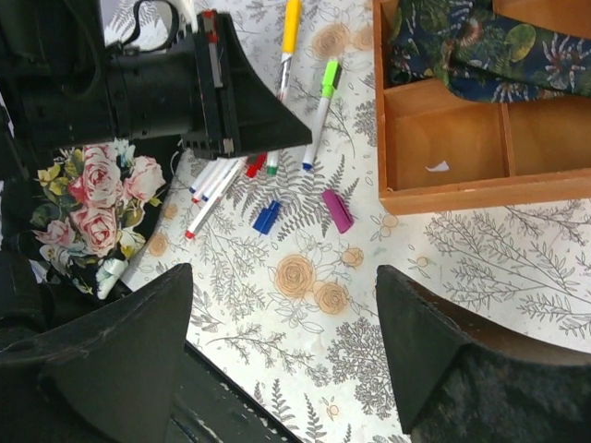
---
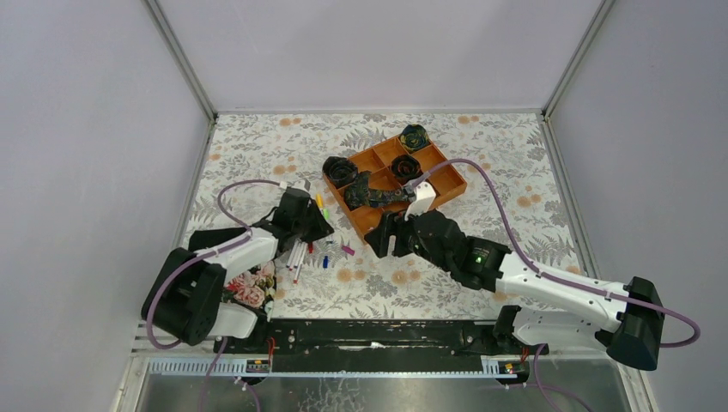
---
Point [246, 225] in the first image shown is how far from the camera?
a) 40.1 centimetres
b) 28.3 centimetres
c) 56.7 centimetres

a

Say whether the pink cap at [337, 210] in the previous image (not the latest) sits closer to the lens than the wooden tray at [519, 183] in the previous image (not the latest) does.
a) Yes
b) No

b

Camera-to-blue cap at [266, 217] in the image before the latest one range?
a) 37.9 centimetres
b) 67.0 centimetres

a

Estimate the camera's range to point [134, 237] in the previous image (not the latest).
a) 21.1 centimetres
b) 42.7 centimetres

b

